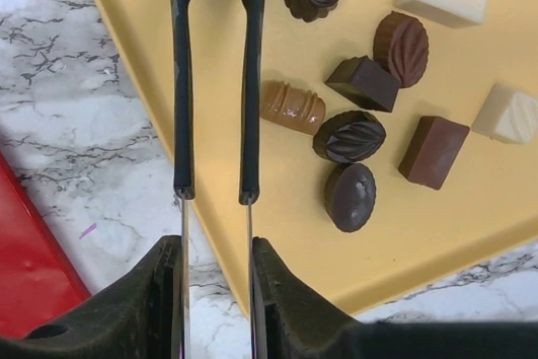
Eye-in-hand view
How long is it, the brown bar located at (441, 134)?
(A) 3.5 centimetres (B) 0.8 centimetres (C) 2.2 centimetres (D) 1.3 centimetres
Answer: A
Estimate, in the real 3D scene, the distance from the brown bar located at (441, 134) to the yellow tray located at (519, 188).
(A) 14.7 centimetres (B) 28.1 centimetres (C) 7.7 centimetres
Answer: C
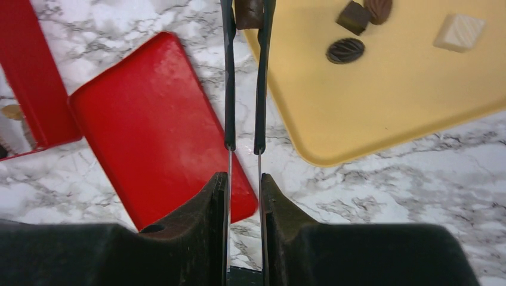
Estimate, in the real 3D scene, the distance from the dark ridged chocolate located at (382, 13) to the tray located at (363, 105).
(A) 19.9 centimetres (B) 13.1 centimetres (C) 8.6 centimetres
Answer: C
